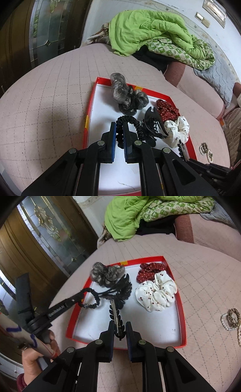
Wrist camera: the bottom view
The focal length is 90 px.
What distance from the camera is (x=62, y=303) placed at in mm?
126

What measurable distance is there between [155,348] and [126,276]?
19.4 centimetres

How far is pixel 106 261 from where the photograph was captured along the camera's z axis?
0.418m

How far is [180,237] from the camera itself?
342 mm

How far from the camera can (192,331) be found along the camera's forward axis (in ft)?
0.430

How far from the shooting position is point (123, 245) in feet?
1.485

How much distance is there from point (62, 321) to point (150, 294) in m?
0.299

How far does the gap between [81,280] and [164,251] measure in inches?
15.04

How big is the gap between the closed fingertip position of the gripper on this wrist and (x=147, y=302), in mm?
77

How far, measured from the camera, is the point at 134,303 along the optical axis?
21.0cm

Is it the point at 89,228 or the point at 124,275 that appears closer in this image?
the point at 124,275

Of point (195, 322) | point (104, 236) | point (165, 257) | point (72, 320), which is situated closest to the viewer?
point (195, 322)

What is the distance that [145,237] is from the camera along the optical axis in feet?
1.372

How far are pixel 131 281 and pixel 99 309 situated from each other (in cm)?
11.7

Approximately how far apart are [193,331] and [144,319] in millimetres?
109

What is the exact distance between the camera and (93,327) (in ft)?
0.699

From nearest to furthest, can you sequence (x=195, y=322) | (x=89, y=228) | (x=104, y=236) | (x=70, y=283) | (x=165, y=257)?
(x=195, y=322) → (x=165, y=257) → (x=70, y=283) → (x=104, y=236) → (x=89, y=228)

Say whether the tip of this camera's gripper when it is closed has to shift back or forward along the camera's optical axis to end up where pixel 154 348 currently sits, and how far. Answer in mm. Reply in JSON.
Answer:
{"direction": "back", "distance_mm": 62}

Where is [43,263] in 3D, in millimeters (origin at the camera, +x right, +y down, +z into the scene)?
(-649, -313, 552)

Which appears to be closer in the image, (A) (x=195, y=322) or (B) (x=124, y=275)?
(A) (x=195, y=322)

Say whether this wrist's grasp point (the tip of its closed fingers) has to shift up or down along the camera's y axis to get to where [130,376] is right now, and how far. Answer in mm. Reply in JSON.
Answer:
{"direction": "down", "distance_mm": 103}

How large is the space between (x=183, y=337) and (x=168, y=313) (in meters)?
0.060

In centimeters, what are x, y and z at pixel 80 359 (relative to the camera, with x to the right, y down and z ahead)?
(-3.2, 5.0, 6.2)

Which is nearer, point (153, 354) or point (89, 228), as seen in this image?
point (153, 354)

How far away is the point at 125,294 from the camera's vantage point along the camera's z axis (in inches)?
8.74

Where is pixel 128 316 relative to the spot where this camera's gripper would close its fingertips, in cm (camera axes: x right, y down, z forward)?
(1.9, -0.2, 6.8)

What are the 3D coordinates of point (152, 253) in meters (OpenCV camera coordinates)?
(0.136, -0.187, 0.322)
